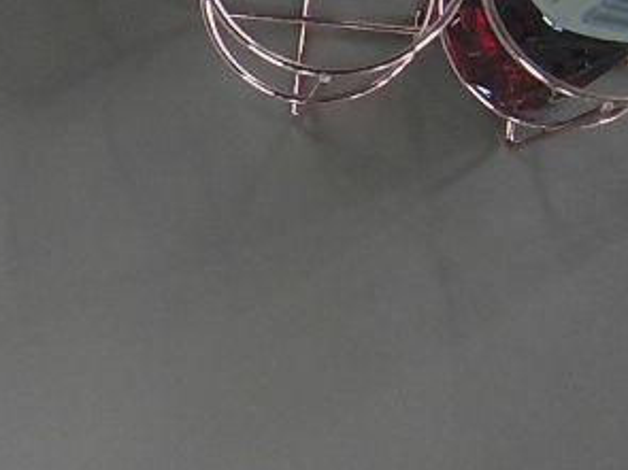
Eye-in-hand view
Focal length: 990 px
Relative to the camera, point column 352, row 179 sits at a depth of 41.8 centimetres.
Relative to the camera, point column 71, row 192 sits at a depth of 40.9 centimetres.
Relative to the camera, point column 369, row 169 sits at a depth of 41.9 centimetres.
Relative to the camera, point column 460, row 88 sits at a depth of 42.3 centimetres.
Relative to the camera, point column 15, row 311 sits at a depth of 40.6 centimetres.
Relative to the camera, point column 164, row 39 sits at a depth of 41.4 centimetres.
